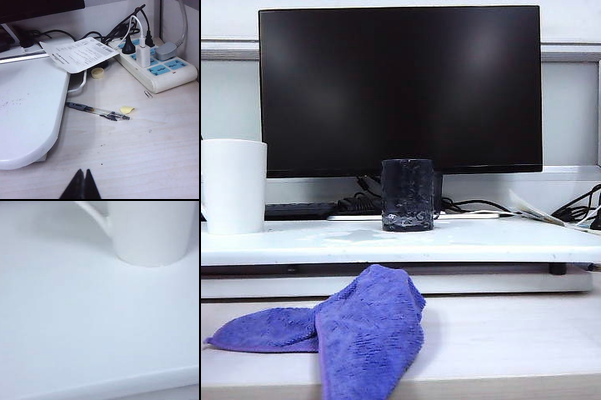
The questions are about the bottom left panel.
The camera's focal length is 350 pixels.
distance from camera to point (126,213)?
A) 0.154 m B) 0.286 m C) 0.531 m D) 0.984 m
B

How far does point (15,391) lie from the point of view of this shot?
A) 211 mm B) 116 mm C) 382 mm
A

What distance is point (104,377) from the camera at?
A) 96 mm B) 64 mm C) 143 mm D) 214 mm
D

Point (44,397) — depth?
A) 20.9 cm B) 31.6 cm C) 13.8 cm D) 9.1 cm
A

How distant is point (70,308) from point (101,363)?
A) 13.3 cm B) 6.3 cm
B

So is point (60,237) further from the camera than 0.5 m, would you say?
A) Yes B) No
B

